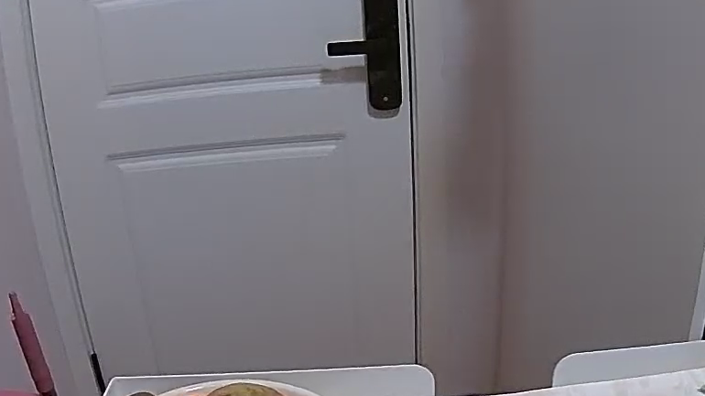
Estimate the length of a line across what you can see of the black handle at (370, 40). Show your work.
Real size: about 13.5 cm
Edges: (330, 43), (399, 39)
Size in pixels = sqrt((399 - 330)^2 + (43 - 39)^2) = 69 px
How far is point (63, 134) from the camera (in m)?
1.338
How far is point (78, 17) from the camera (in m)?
1.237
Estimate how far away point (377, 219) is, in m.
1.436
